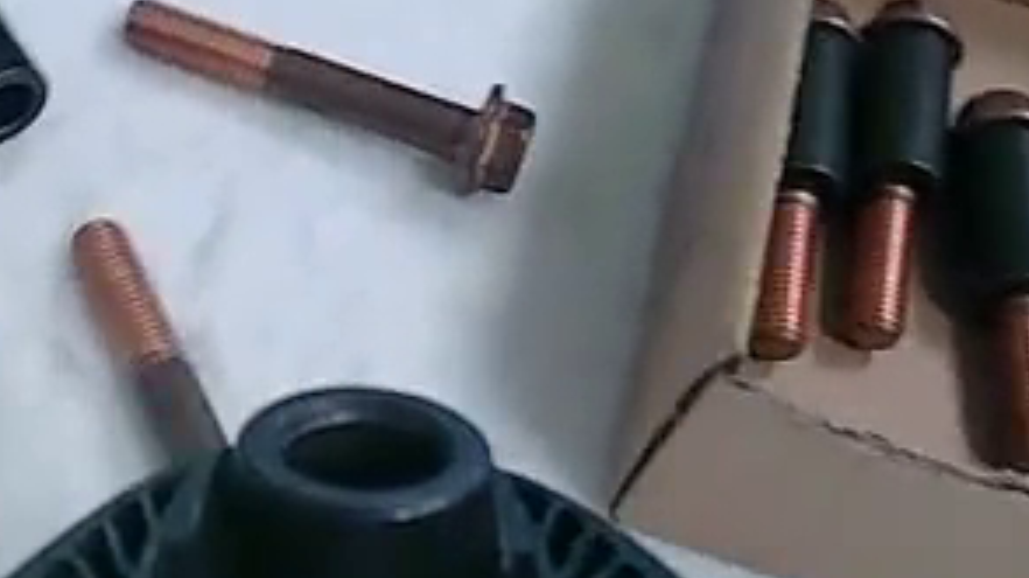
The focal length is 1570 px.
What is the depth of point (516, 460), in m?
0.249
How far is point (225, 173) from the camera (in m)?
0.271
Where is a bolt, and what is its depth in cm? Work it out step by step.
Position in the image: (484, 141)
Edge pixels: (140, 52), (523, 149)
Apparent size = √((523 − 140)² + (149 − 52)²) = 395 px
True size ≈ 7.1 cm
Depth = focal length × true size ÷ apparent size = 1570 × 7.1 ÷ 395 = 28.2 cm
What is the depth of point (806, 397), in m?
0.263
